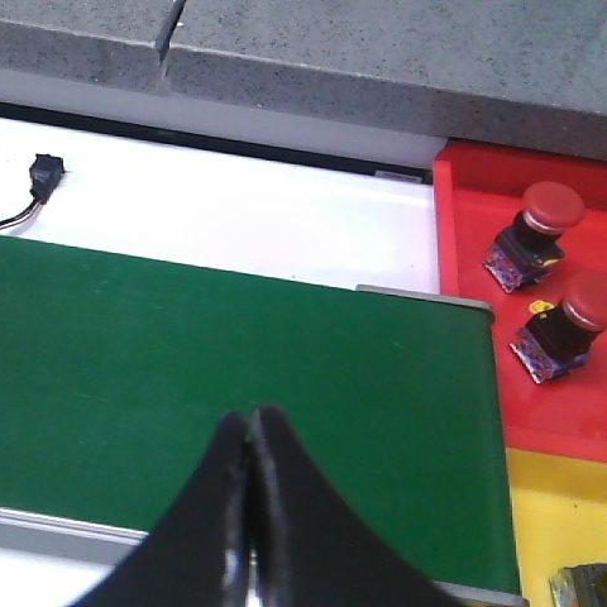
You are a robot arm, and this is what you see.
Q: If a marble started at the yellow tray at (x=579, y=511) and rolled straight toward the right edge of the photo, would it cross the photo's centre line?
A: No
Q: Say someone nudges the red cap at (x=598, y=302) straight toward the middle of the picture. Would it slide left or right?
A: Left
